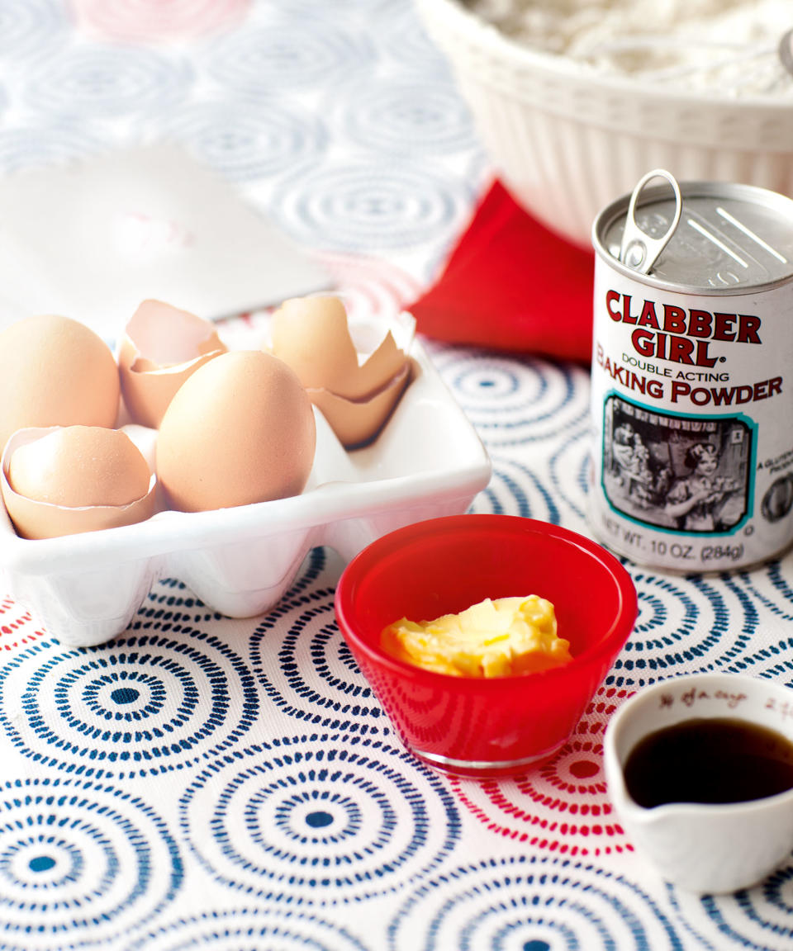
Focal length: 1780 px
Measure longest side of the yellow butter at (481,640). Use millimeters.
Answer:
50 mm.
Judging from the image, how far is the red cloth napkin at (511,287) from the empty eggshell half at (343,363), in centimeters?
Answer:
About 16.0 cm, straight-line.
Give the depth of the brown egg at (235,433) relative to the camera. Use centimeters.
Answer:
The depth is 49.8 cm.
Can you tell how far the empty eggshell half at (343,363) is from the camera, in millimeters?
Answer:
553 mm or so.
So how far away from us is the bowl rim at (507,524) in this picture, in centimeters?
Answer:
Looks like 51.8 cm.
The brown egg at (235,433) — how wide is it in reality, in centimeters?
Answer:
Something like 4.4 cm.
